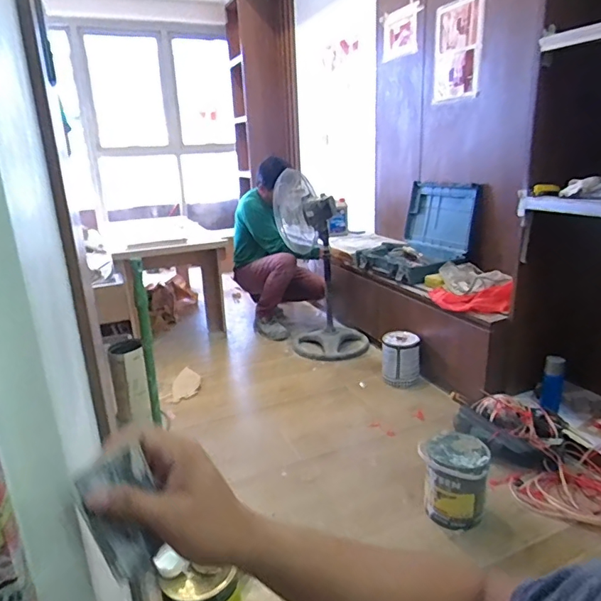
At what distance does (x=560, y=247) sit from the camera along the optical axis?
153.5 cm

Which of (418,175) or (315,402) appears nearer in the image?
(315,402)

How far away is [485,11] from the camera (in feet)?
6.987

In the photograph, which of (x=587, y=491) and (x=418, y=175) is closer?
(x=587, y=491)

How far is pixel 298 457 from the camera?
65.35 inches

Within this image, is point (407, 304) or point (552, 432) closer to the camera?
point (552, 432)

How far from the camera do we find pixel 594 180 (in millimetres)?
1444

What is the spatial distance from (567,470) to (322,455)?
787 millimetres

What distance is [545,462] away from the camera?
1.474 metres

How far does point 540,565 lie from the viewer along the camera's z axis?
47.99 inches

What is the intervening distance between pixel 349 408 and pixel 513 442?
649 millimetres

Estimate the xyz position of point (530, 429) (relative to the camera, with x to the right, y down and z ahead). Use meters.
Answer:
(0.753, 0.423, 1.546)

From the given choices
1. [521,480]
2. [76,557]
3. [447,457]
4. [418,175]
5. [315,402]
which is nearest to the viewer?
[76,557]

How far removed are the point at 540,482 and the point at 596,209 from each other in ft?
2.784

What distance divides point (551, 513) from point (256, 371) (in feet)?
4.561

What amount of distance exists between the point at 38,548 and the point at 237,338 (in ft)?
7.974

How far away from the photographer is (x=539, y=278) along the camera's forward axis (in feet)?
5.354

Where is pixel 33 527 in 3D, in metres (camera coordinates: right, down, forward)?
(-0.214, 0.181, 0.377)

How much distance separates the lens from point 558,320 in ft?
5.439

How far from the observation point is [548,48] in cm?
143.4

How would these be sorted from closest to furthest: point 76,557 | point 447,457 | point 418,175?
point 76,557 → point 447,457 → point 418,175

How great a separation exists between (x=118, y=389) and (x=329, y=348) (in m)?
1.338

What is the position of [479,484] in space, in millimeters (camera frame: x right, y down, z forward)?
(489, 504, 1290)
